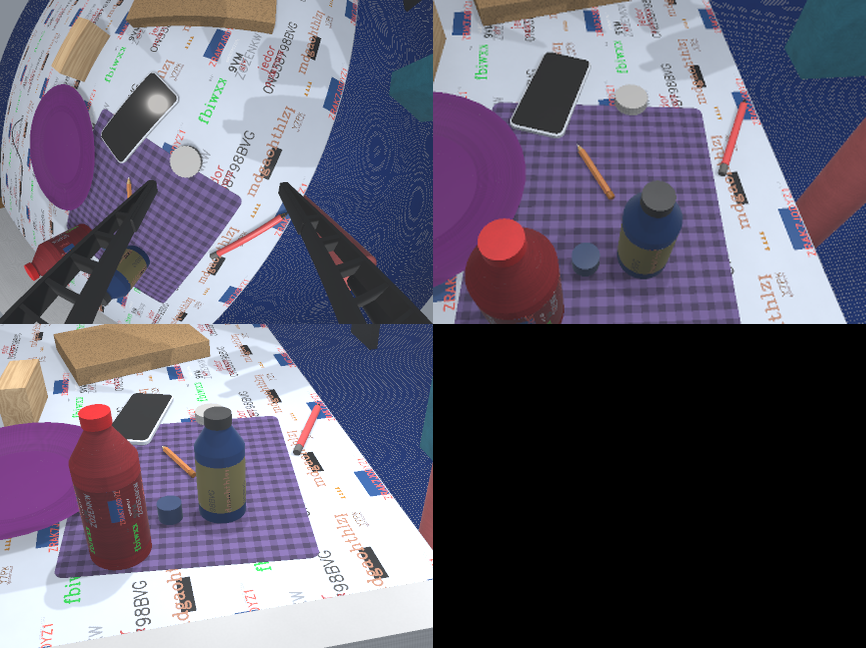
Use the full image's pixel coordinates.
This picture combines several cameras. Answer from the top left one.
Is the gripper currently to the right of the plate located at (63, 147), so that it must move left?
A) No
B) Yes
B)
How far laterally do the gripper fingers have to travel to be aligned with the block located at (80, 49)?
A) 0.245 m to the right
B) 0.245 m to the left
B)
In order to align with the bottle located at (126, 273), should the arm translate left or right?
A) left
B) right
A)
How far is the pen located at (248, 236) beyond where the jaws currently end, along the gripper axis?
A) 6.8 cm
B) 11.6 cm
B)
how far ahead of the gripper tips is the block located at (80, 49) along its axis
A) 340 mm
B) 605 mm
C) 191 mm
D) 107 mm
C)
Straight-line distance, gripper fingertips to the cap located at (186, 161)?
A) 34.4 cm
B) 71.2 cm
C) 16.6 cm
C)
